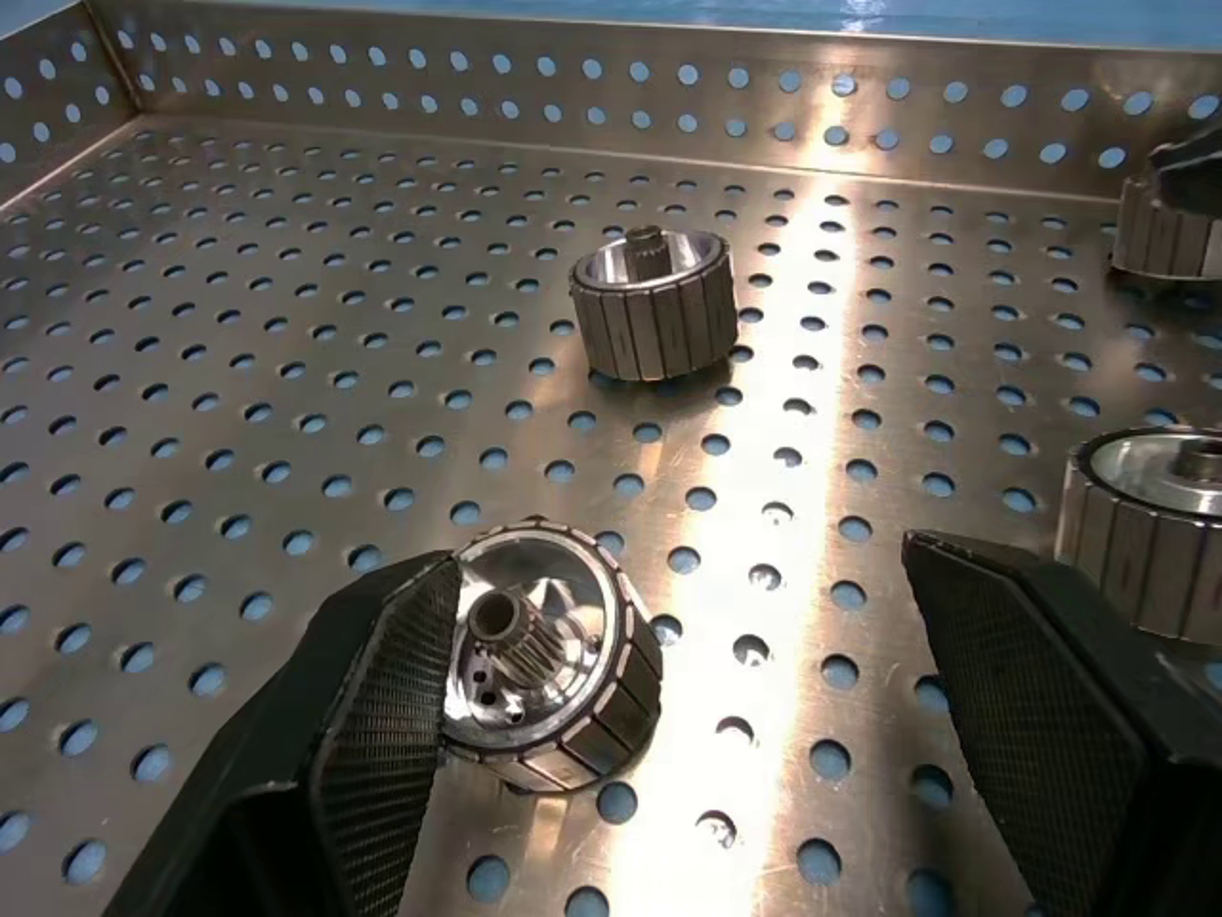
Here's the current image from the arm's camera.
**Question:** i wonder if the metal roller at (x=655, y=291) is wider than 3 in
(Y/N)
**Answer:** N

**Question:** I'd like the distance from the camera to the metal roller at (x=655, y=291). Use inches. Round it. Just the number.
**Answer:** 6

